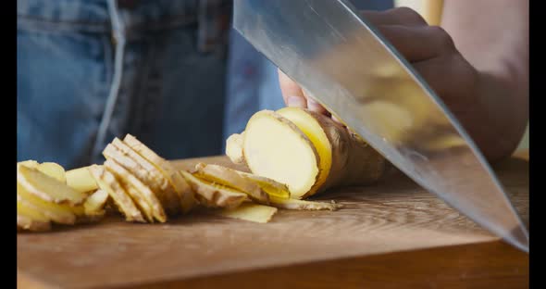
Q: 2 cm wide hole, the ginger root at <305, 152> pass or not
True or false?
A: False
Q: Find the distance between the ginger root at <305, 152> and the camera. Roughly is fine.
A: 49 cm
